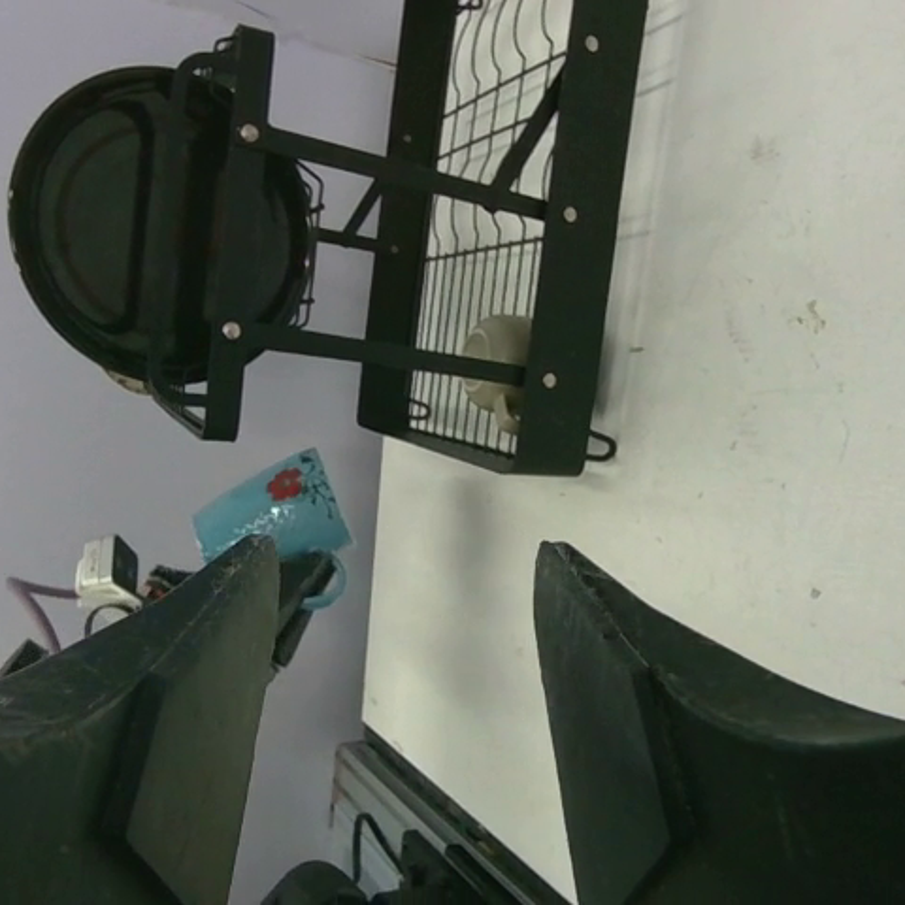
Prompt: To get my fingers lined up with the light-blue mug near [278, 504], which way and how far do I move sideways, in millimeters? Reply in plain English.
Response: 96 millimetres to the left to line up with the light-blue mug near [278, 504].

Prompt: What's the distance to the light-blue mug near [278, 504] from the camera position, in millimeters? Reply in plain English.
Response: Around 573 millimetres.

